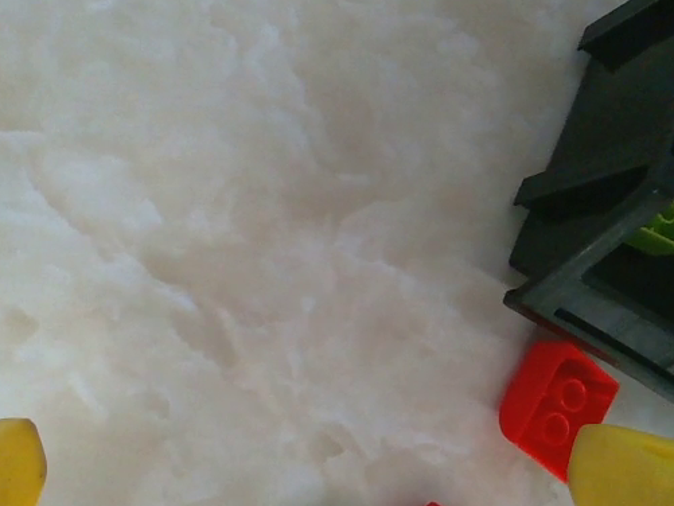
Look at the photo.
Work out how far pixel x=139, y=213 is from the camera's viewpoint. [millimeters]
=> 192 millimeters
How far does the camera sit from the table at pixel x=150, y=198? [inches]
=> 7.6 inches
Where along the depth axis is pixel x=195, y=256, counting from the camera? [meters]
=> 0.197 meters
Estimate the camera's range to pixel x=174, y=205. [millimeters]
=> 197 millimeters
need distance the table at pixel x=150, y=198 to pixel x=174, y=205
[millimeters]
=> 9 millimeters
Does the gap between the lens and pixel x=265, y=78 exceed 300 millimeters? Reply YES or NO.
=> NO
